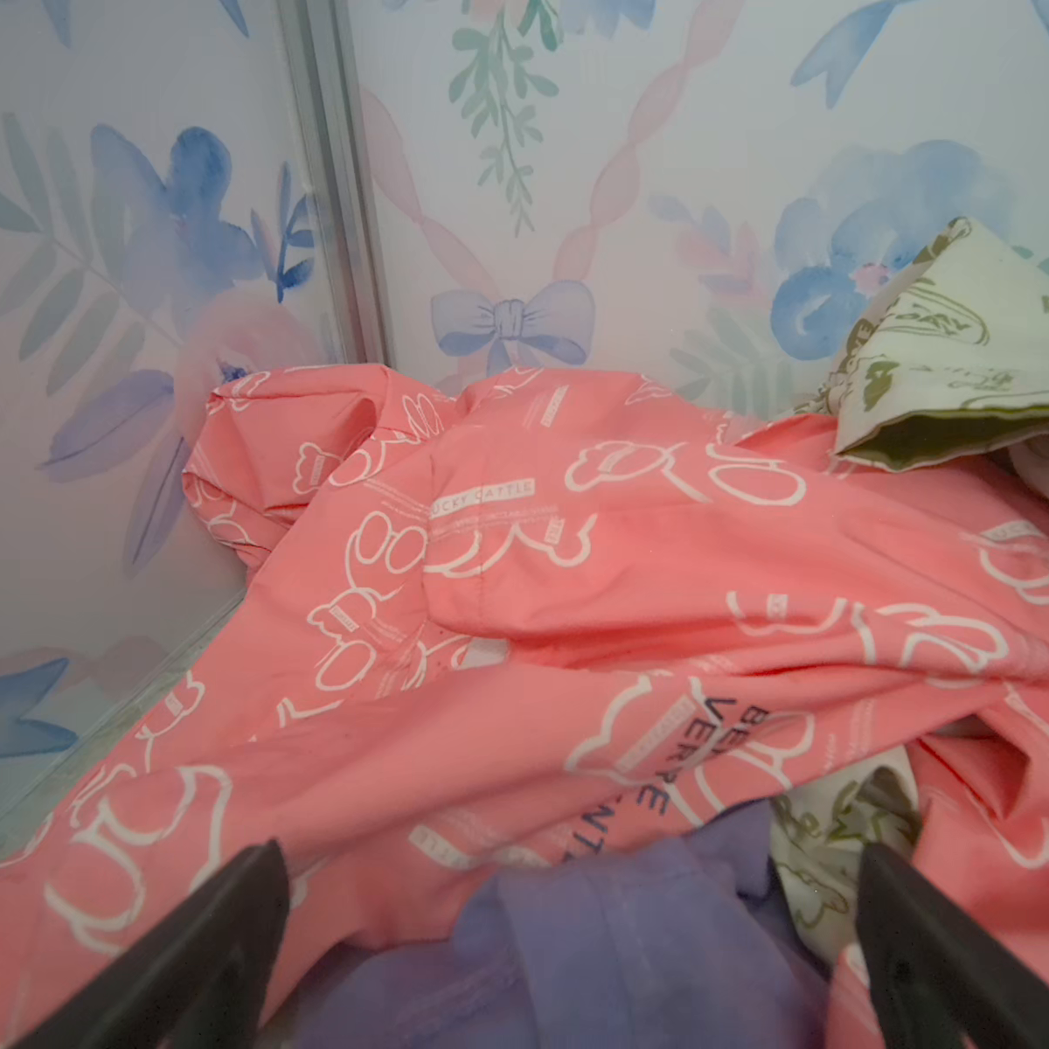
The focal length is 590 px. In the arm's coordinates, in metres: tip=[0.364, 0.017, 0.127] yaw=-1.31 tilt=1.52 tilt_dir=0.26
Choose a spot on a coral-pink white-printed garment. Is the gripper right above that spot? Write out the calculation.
Coral-pink white-printed garment: at (588, 614)
Where the gripper would land: (562, 979)
Offset right in the picture ~ 0.007 m
Offset up in the picture ~ 0.075 m
Picture right, in the arm's axes = (cos(yaw), sin(yaw)) = (cos(-1.31), sin(-1.31)) = (0.258, -0.966)
Picture up, in the arm's axes = (-sin(yaw), cos(yaw)) = (0.966, 0.258)
Move = offset right * picture right + offset up * picture up = 0.007 * (0.258, -0.966) + 0.075 * (0.966, 0.258) = (0.074, 0.013) m
Target = tip + move = (0.364, 0.017) + (0.074, 0.013) = (0.438, 0.030) m
Length of the move = sqrt(0.074**2 + 0.013**2) = 0.075 m
Lined up (within 0.02 m)? 0.075 >= 0.02, so no
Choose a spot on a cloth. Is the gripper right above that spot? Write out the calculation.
Cloth: at (611, 952)
Where the gripper would land: (562, 979)
Offset right in the picture ~ 0.009 m
Offset up in the picture ~ 0.004 m
Picture right, in the arm's axes = (cos(yaw), sin(yaw)) = (cos(-1.31), sin(-1.31)) = (0.258, -0.966)
Picture up, in the arm's axes = (-sin(yaw), cos(yaw)) = (0.966, 0.258)
Move = offset right * picture right + offset up * picture up = 0.009 * (0.258, -0.966) + 0.004 * (0.966, 0.258) = (0.006, -0.008) m
Target = tip + move = (0.364, 0.017) + (0.006, -0.008) = (0.370, 0.009) m
Length of the move = sqrt(0.006**2 + (-0.008)**2) = 0.010 m
Lined up (within 0.02 m)? 0.010 < 0.02, so yes
